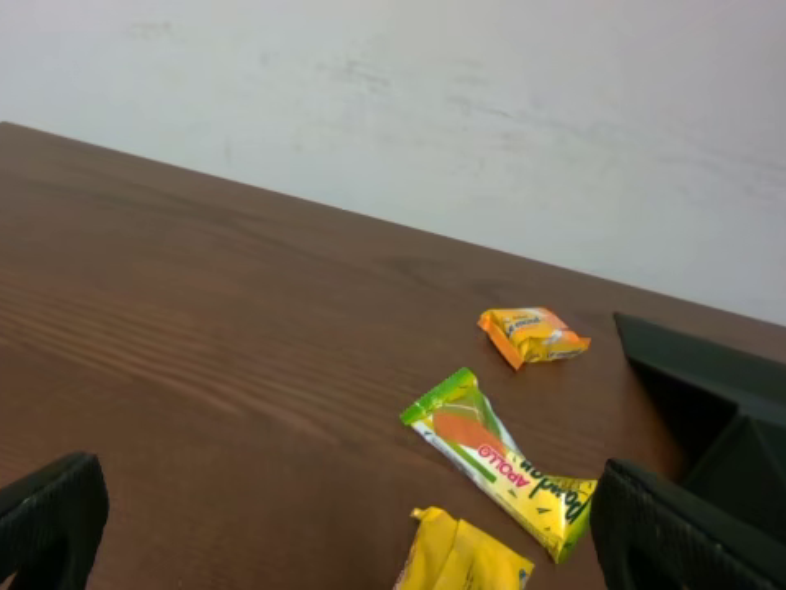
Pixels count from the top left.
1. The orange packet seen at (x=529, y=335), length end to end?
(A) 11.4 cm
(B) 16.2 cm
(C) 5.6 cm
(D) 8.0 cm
(D)
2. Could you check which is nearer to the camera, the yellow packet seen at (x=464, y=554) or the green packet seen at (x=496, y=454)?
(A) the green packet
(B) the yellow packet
(B)
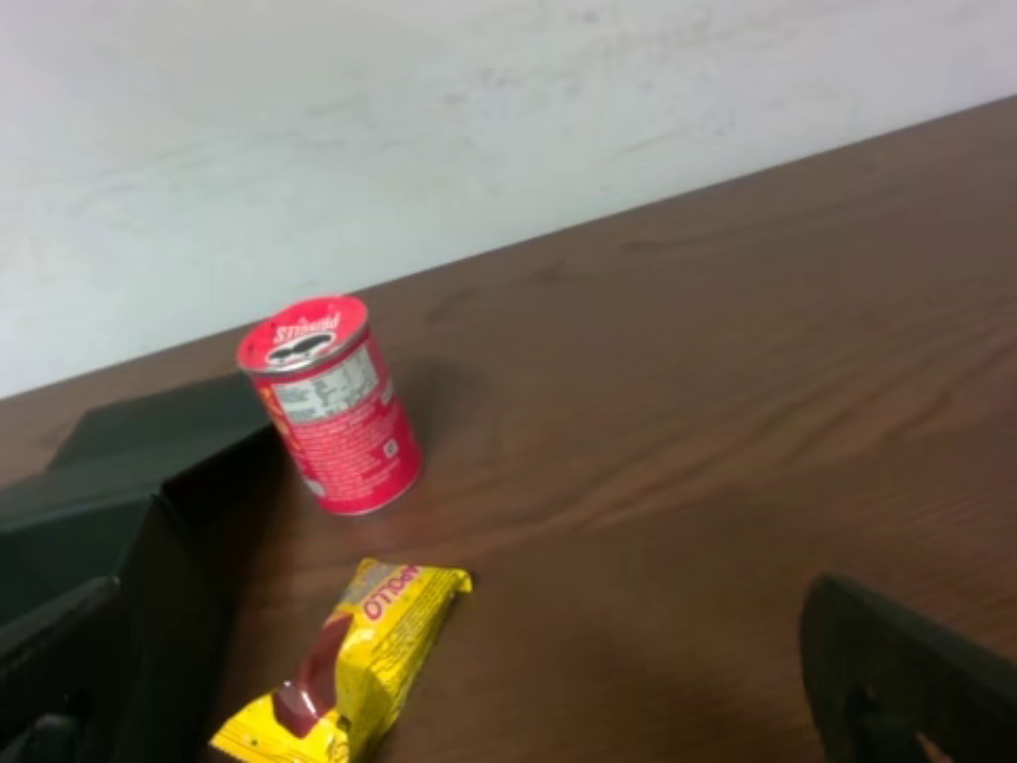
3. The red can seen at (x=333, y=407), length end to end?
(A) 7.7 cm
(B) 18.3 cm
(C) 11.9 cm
(C)
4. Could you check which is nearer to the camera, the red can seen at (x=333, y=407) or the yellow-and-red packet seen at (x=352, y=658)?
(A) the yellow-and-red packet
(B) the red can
(A)
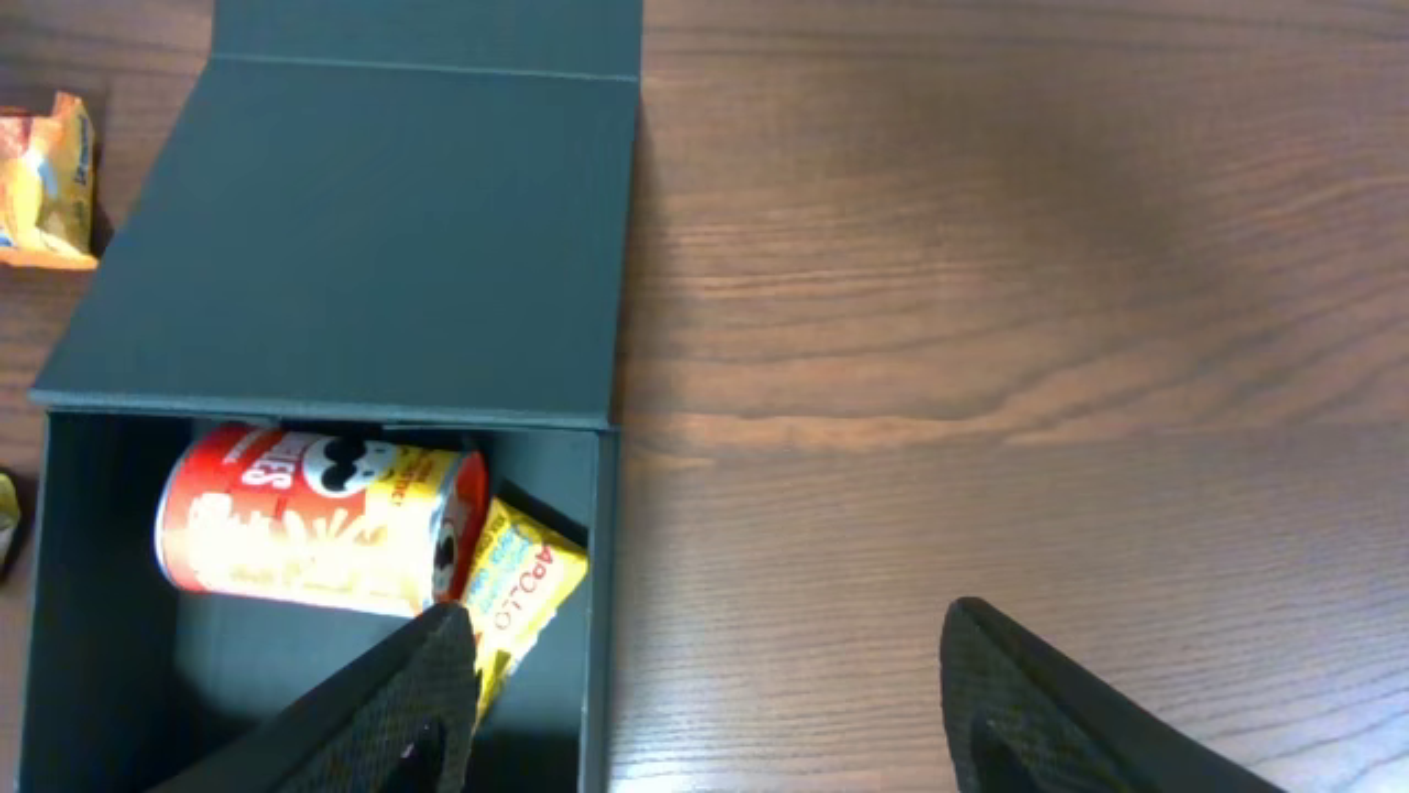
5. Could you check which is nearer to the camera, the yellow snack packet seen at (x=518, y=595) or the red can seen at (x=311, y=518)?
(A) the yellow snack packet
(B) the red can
(B)
